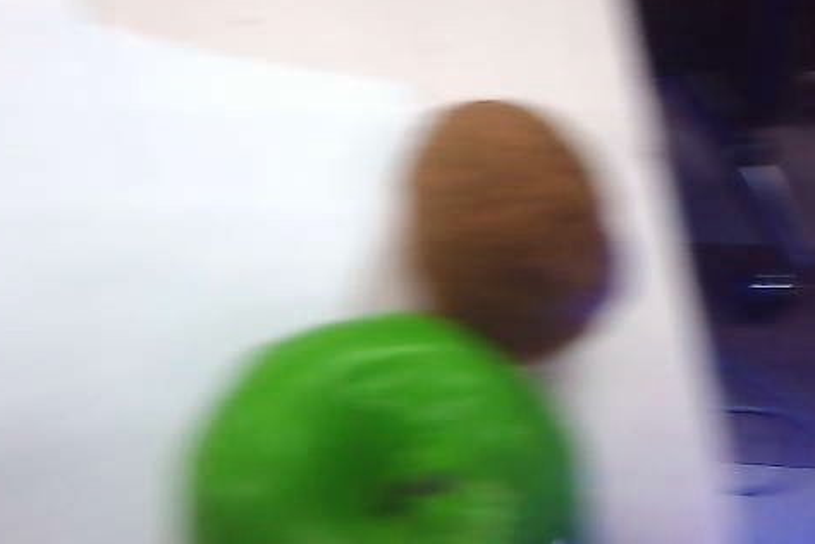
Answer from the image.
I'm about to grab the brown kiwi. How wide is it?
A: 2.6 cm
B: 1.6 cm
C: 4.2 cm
C
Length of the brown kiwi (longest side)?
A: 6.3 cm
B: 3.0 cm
A
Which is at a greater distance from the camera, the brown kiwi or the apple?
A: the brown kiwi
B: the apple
A
